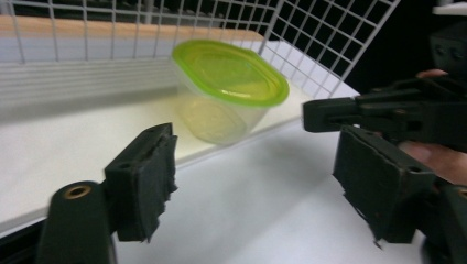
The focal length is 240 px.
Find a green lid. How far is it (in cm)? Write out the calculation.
Location: (229, 73)
Endpoints: (173, 58), (288, 89)
Span in the image = √((288 - 173)² + (89 - 58)²) = 119 px
Actual span ≈ 10.4 cm
Depth = focal length × actual span / span in the image = 240 × 10.4 / 119 = 21.0 cm
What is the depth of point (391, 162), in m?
0.070
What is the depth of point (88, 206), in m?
0.061
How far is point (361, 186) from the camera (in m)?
0.083
